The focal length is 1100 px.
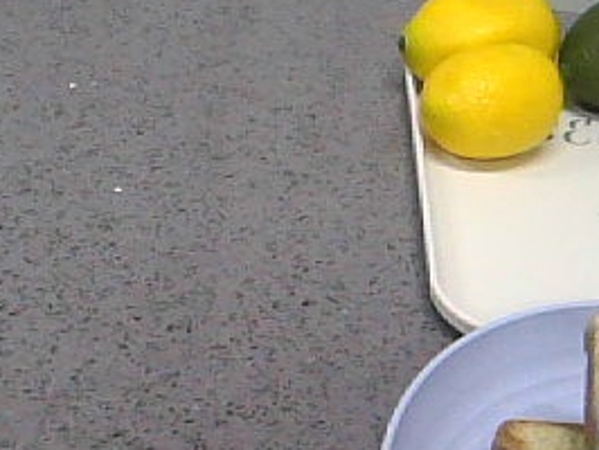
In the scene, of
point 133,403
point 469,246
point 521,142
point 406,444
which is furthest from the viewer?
point 521,142

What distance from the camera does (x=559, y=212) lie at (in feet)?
1.711

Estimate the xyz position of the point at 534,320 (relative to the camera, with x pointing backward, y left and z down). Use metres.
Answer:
(-0.403, -0.085, 0.035)

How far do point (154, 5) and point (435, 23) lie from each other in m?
0.192

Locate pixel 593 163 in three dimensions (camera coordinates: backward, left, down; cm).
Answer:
(-56.3, -15.0, -3.2)

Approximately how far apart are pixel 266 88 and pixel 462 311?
8.41 inches

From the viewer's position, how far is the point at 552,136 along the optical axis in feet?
1.913

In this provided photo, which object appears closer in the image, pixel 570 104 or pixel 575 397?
pixel 575 397

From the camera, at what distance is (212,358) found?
16.23 inches

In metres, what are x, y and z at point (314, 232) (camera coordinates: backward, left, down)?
(-0.489, -0.006, 0.003)

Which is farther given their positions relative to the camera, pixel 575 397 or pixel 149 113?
pixel 149 113

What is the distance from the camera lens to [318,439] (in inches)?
15.15

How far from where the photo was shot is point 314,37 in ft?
2.174

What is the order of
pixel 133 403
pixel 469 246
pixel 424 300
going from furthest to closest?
1. pixel 469 246
2. pixel 424 300
3. pixel 133 403

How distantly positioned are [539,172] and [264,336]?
195 millimetres

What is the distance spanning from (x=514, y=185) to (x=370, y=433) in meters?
0.191

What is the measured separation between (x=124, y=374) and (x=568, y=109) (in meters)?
0.319

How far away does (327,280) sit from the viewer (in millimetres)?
460

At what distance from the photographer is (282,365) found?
0.414 metres

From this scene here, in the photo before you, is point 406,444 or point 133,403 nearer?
point 406,444

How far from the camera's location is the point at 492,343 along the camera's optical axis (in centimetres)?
39.4

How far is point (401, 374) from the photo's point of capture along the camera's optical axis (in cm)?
41.6

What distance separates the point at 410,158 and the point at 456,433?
0.203 m
